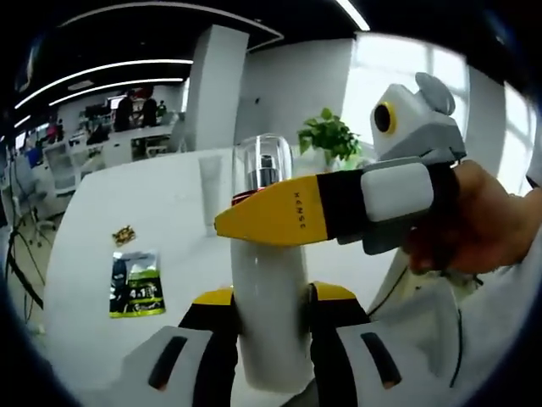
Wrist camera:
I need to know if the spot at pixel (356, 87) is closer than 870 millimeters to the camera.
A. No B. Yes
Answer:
A
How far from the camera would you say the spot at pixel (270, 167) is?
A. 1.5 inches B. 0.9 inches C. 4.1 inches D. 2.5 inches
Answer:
C
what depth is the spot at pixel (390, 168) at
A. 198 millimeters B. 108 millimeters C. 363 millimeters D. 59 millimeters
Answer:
D
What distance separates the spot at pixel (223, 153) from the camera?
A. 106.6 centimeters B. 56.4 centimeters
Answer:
A
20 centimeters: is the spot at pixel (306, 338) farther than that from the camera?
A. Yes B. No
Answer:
B
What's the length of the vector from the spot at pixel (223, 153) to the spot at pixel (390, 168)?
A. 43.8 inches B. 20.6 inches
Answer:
A
